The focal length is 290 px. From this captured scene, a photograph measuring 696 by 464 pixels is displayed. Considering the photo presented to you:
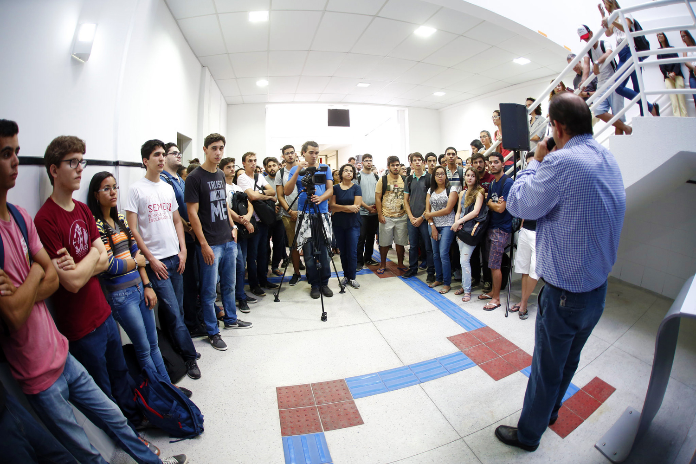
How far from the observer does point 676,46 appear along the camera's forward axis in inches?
151

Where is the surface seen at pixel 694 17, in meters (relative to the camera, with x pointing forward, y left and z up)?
(2.32, -2.81, 1.74)

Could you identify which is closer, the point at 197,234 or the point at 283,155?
the point at 197,234

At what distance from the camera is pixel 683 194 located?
126 inches

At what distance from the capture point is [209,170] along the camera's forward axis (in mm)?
2395

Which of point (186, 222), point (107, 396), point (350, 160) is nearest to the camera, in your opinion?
point (107, 396)

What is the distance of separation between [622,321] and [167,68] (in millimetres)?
5846

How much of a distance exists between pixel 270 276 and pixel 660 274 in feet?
16.1

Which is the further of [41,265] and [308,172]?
[308,172]

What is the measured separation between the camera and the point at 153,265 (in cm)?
188

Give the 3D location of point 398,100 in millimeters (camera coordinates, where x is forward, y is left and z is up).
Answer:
(8930, -1572, 4092)

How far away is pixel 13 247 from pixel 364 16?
485cm

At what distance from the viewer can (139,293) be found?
1.69 metres

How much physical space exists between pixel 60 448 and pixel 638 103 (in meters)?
6.12

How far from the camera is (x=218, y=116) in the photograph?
680cm

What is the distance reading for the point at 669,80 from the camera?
3.63m

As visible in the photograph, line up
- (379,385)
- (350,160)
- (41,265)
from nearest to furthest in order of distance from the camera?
(41,265) → (379,385) → (350,160)

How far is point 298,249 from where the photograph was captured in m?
3.37

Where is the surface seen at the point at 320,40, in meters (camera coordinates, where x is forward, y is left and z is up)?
(4.90, 0.46, 3.29)

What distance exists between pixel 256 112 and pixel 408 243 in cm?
657

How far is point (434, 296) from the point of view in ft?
11.1

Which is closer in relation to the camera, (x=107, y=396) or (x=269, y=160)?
(x=107, y=396)

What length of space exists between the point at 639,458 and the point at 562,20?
6259 mm
